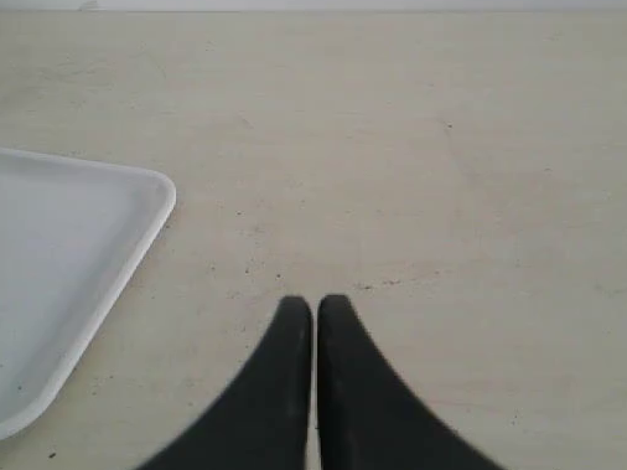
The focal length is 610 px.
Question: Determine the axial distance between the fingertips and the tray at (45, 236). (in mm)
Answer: Roughly 238 mm.

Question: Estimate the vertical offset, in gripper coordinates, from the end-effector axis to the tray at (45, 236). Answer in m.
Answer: 0.095 m down.

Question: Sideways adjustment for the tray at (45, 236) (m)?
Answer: 0.166 m left.

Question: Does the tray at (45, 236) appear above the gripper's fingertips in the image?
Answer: Yes.

